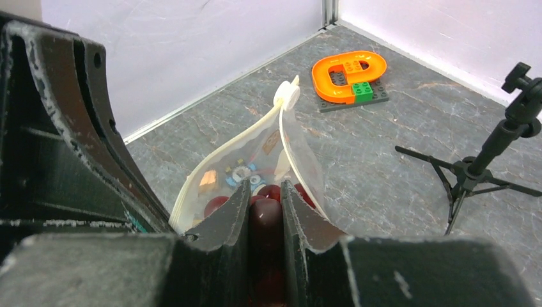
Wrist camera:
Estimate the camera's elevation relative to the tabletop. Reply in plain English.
The camera is 385 mm above the tabletop.
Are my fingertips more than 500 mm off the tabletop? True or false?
False.
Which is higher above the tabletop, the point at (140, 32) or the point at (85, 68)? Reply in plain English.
Of the point at (140, 32) and the point at (85, 68), the point at (85, 68) is higher.
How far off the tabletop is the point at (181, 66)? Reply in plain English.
The point at (181, 66) is 45 mm above the tabletop.
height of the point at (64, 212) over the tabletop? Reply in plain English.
The point at (64, 212) is 287 mm above the tabletop.
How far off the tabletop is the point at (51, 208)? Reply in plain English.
The point at (51, 208) is 290 mm above the tabletop.
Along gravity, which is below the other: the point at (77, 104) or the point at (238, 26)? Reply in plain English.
Of the point at (77, 104) and the point at (238, 26), the point at (238, 26) is lower.
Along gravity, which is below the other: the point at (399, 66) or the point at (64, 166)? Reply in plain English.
The one that's lower is the point at (399, 66).
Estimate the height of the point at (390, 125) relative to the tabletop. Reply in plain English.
The point at (390, 125) is 0 mm above the tabletop.
